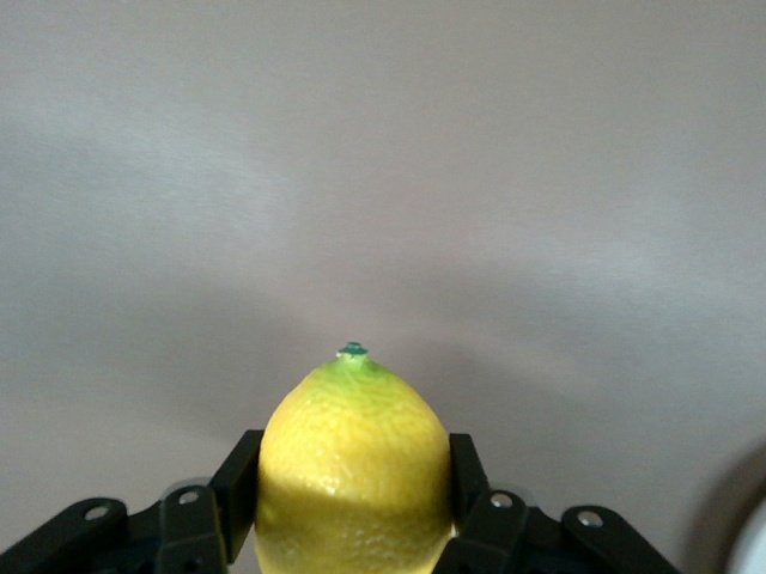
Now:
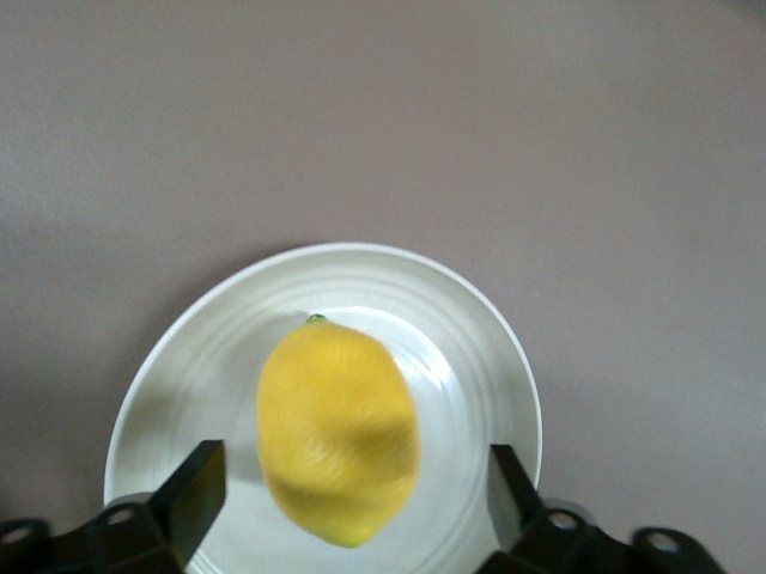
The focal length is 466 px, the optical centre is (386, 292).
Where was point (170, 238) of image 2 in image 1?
[736, 426]
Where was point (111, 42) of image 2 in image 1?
[706, 293]
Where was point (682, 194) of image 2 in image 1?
out of view
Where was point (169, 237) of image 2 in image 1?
[735, 425]
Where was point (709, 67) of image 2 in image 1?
out of view
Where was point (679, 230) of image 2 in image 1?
out of view
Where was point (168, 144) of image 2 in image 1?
[738, 360]
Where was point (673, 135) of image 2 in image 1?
out of view
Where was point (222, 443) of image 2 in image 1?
on the gripper
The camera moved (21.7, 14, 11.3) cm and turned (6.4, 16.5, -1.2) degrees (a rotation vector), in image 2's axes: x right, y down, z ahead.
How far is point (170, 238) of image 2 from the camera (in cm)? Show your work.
In image 1: (736, 426)
Lens distortion: small
With the camera's turn undone = (736, 426) rotated by (-6.4, -16.5, 1.2) degrees = (565, 465)
Disparity in x = 565 − 170 = 395 px
Pixels from centre = 565 − 386 = 179 px
Depth = (focal length × move right − pixels from centre × move ahead) ÷ disparity = (466 × 21.7 − 179 × 11.3) ÷ 395 = (10112.2 − 2022.7) ÷ 395 = 8089.5 ÷ 395 = 20.5 cm
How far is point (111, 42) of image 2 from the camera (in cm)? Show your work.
In image 1: (706, 293)
Lens distortion: small
With the camera's turn undone = (706, 293) rotated by (-6.4, -16.5, 1.2) degrees = (538, 347)
Disparity in x = 538 − 111 = 427 px
Pixels from centre = 538 − 386 = 152 px
Depth = (focal length × move right − pixels from centre × move ahead) ÷ disparity = (466 × 21.7 − 152 × 11.3) ÷ 427 = (10112.2 − 1717.6) ÷ 427 = 8394.6 ÷ 427 = 19.7 cm
